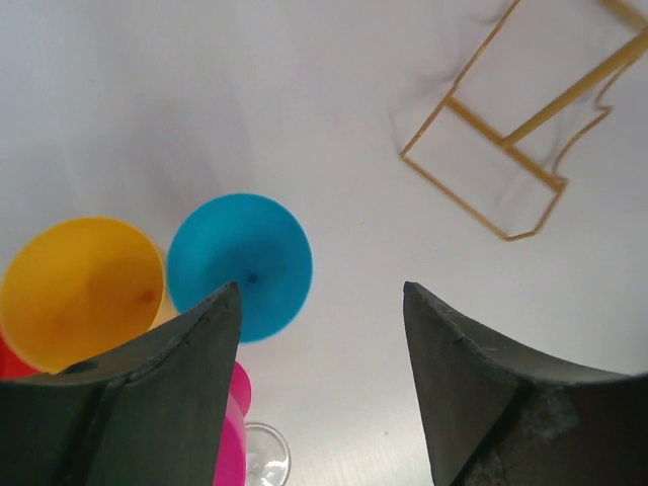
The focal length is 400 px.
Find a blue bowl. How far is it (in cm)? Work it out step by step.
Position in the image: (241, 238)
Edge pixels: (177, 232), (306, 294)
Apparent span = √((306 - 177)² + (294 - 232)²) = 143 px
Actual span ≈ 8.1 cm
Depth = focal length · actual span / apparent span = 400 · 8.1 / 143 = 22.7 cm
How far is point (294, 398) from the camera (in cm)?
37.1
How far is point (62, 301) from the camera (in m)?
0.238
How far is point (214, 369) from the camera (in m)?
0.112
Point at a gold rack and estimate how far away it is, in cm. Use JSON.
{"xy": [629, 55], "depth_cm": 25.0}
